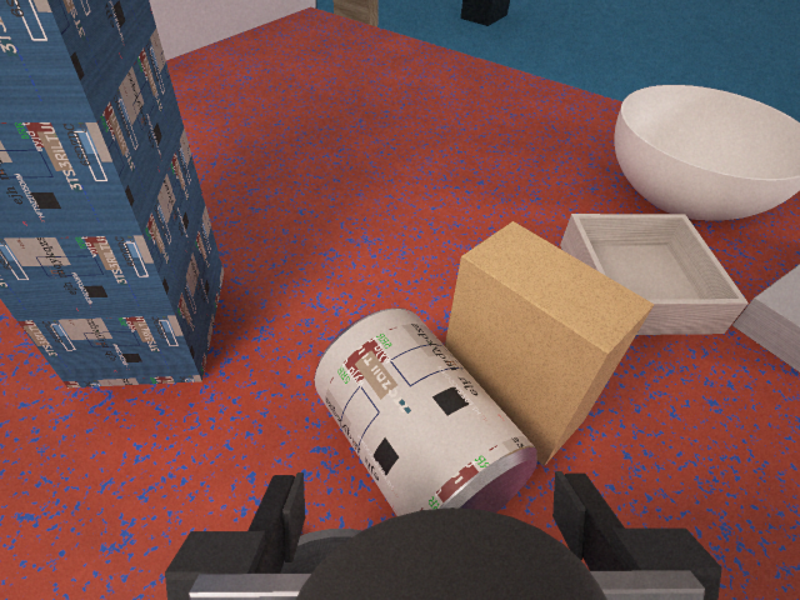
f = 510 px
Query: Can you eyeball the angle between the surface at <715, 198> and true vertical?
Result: Approx. 13 degrees.
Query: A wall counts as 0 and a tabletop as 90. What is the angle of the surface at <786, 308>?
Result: Approx. 89 degrees.
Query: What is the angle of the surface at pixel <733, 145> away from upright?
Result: Approx. 33 degrees.
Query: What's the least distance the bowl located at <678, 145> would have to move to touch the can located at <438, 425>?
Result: Approx. 0.27 m.
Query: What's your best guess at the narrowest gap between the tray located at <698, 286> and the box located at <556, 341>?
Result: Approx. 0.07 m.
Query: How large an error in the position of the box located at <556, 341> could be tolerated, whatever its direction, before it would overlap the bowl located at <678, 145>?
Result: Approx. 0.22 m.
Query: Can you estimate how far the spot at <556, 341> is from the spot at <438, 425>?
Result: Approx. 0.07 m.
